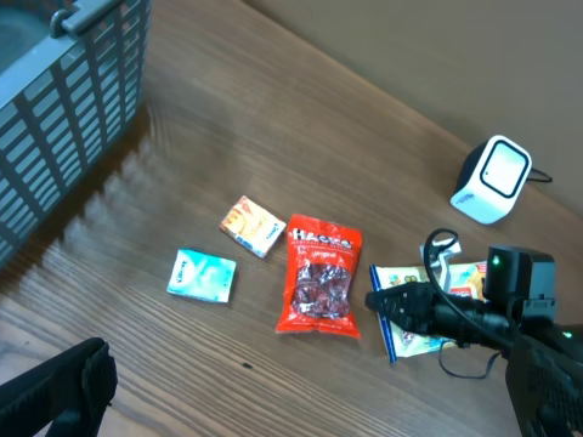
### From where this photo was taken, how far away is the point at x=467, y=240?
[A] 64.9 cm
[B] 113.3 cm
[A] 64.9 cm

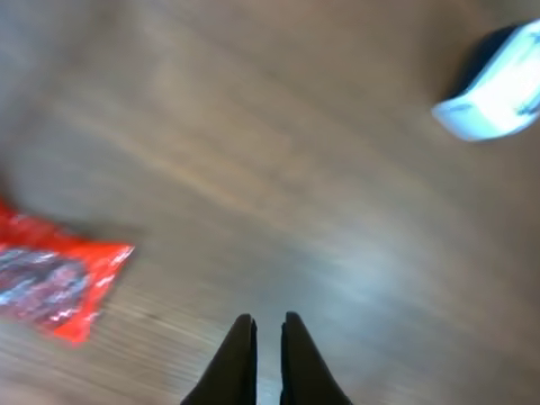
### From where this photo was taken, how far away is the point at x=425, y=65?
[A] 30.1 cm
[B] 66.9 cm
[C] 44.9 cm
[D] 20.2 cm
[C] 44.9 cm

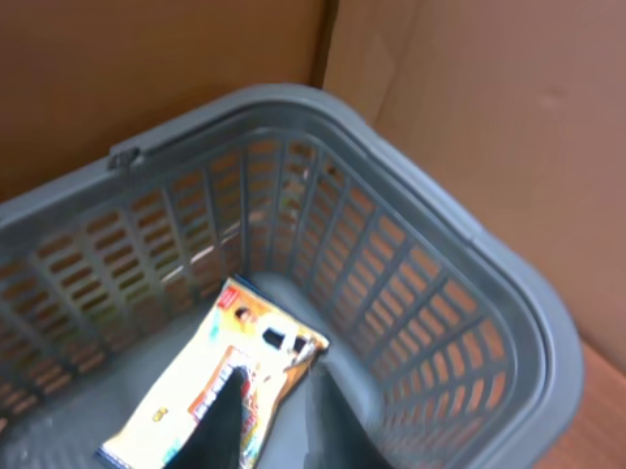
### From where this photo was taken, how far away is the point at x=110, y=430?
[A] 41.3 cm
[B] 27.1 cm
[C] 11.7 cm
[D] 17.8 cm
[A] 41.3 cm

